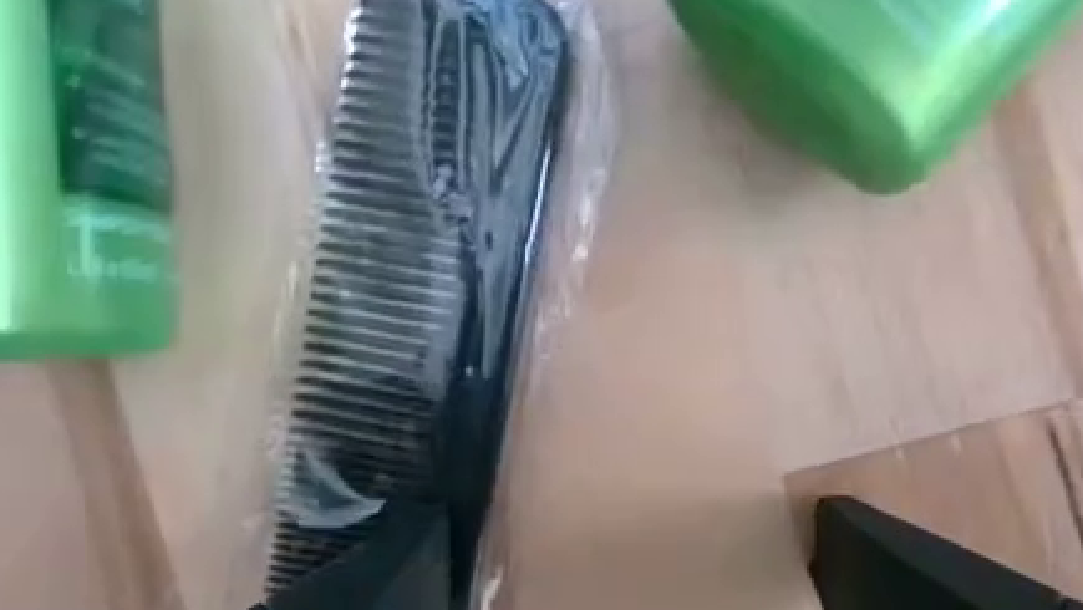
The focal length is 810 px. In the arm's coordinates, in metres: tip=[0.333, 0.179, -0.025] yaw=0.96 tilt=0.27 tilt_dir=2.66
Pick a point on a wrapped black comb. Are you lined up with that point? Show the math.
Wrapped black comb: at (424, 265)
Where the gripper would land: (651, 527)
Gap right in the picture: about -0.026 m
Gap up in the picture: about 0.033 m
Picture right, in the arm's axes = (cos(yaw), sin(yaw)) = (cos(0.96), sin(0.96)) = (0.574, 0.819)
Picture up, in the arm's axes = (-sin(yaw), cos(yaw)) = (-0.819, 0.574)
Move = gap right * picture right + gap up * picture up = -0.026 * (0.574, 0.819) + 0.033 * (-0.819, 0.574) = (-0.042, -0.002) m
New position = tip + move = (0.333, 0.179) + (-0.042, -0.002) = (0.291, 0.177) m
Length of the move = sqrt((-0.042)^2 + (-0.002)^2) = 0.042 m
Lined up (within 0.02 m)? 0.042 >= 0.02, so no
